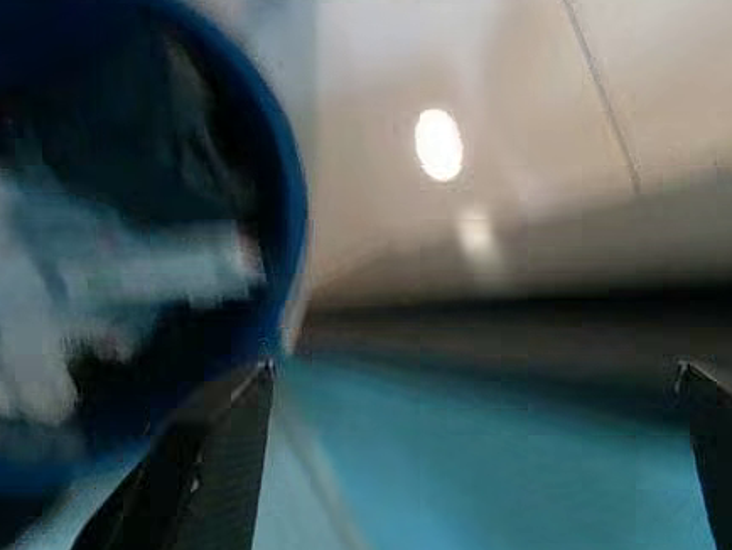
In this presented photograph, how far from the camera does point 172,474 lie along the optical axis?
8.0 centimetres

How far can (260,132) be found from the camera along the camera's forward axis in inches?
18.27

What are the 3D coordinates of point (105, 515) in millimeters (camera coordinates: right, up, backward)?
(-29, -27, -78)

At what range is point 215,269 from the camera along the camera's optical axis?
0.477 meters

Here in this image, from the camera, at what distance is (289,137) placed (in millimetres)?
459

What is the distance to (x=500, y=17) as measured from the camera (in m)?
0.891

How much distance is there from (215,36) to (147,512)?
1.407ft

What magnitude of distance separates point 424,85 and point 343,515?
1.672 ft

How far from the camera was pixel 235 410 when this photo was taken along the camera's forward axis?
0.093 m

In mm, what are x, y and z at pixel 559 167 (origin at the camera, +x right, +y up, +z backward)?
(255, 141, -885)

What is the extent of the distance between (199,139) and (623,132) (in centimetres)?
66.1

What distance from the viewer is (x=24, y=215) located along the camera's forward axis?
51.2cm

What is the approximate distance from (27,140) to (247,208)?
0.574 ft

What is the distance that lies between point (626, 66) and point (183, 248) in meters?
0.731

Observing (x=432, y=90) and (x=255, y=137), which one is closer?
(x=255, y=137)

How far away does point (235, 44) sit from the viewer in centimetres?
46.0

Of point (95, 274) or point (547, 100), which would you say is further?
point (547, 100)

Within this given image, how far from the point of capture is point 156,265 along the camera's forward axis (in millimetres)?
492

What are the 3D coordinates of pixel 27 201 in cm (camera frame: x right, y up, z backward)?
(-24.3, 5.3, -51.3)

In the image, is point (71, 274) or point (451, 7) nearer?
point (71, 274)

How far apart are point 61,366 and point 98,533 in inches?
18.37
